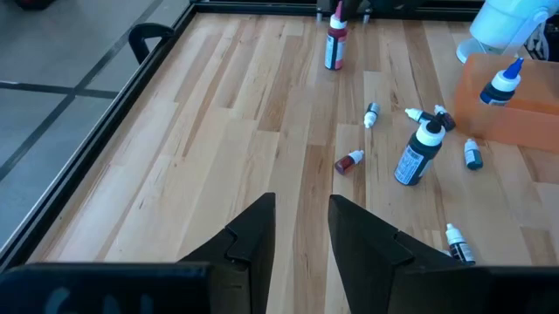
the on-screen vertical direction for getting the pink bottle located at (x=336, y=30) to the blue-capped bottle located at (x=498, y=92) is down
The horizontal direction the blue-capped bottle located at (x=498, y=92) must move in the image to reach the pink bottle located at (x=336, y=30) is left.
